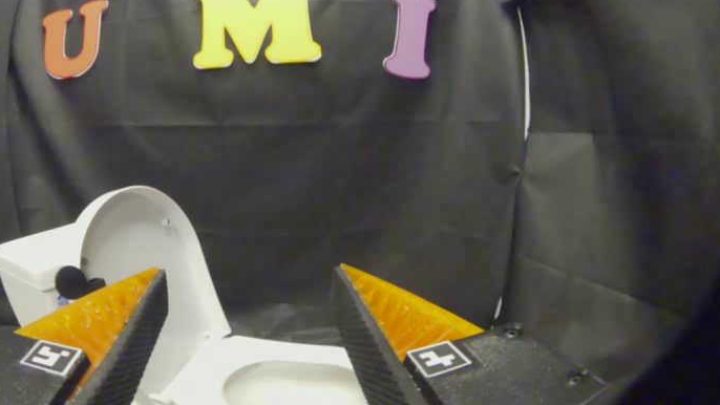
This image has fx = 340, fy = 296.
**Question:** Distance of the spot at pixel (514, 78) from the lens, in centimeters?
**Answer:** 84.4 centimeters

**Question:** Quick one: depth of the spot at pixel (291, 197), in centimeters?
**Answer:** 105.2 centimeters

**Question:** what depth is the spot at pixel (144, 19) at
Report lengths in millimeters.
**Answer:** 766 millimeters

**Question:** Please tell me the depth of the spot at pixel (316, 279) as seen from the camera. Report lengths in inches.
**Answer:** 46.0 inches

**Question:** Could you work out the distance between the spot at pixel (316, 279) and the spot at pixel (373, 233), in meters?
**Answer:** 0.272 meters

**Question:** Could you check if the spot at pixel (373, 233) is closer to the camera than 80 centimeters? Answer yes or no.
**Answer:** no

